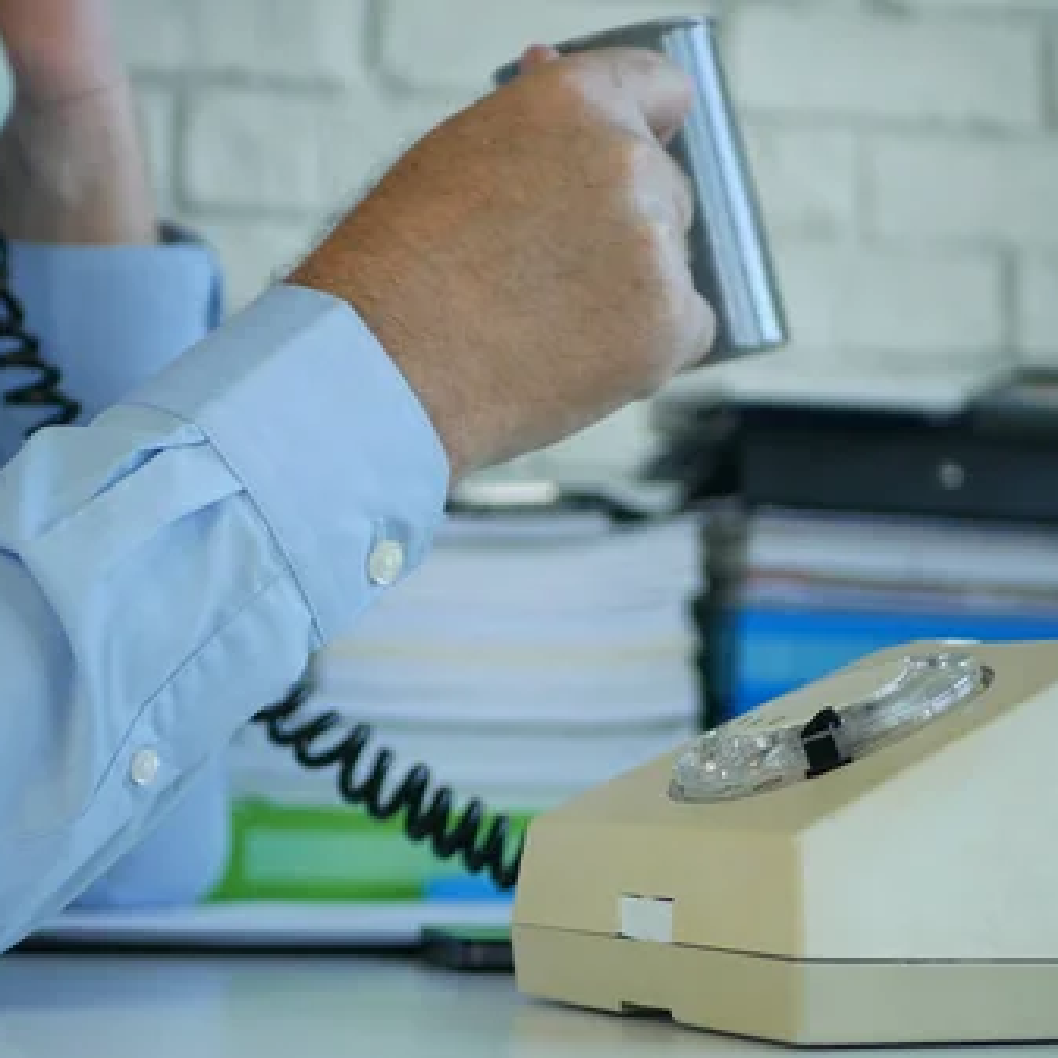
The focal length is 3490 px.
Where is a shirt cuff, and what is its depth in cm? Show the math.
Pixel: (318, 444)
Opposite edges: (240, 315), (397, 582)
Size in pixels = √((397 - 240)² + (582 - 315)²) = 310 px
Actual size ≈ 9.8 cm
Distance from the camera = focal length × actual size / size in pixels = 3490 × 9.8 / 310 = 110.3 cm
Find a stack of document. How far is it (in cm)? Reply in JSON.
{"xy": [1056, 572], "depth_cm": 149.9}
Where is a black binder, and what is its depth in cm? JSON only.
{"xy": [1037, 472], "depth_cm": 148.9}
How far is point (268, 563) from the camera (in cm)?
109.1
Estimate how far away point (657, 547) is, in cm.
146.7
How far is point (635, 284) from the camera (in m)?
1.146
